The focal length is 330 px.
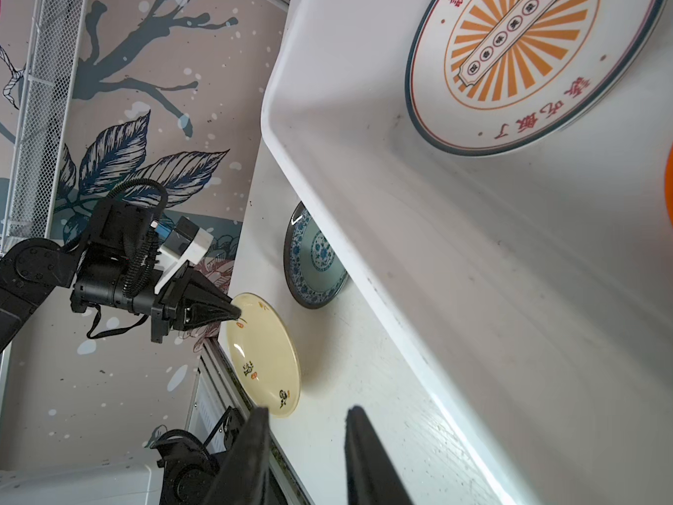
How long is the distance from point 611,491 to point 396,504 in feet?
0.400

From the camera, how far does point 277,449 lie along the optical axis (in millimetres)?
514

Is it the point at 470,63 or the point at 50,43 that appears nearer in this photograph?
the point at 470,63

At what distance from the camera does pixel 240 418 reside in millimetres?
586

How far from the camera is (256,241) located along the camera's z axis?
0.617 metres

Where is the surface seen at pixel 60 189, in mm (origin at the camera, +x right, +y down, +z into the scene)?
(-482, -104, 533)

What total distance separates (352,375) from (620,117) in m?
0.318

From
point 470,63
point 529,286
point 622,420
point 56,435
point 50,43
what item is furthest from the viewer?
point 56,435

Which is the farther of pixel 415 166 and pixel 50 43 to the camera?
pixel 50 43

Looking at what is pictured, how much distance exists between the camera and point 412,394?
0.335 meters

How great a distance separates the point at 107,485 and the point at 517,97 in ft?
1.855

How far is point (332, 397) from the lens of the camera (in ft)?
1.370

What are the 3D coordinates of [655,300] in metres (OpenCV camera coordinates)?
(0.181, 0.025, 0.210)

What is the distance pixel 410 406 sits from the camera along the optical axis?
1.098ft

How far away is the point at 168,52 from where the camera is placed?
1.869 feet

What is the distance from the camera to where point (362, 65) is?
1.074 ft

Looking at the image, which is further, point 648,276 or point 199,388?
point 199,388

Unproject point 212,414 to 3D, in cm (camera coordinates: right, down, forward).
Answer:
(-25.8, 31.0, 68.4)

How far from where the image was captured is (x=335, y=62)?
311mm

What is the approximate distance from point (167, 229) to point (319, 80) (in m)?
0.235

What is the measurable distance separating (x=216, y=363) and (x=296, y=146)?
568 millimetres

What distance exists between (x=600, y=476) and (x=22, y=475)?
0.527 m

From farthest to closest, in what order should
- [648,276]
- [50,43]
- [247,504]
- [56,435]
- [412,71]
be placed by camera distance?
1. [56,435]
2. [50,43]
3. [412,71]
4. [648,276]
5. [247,504]
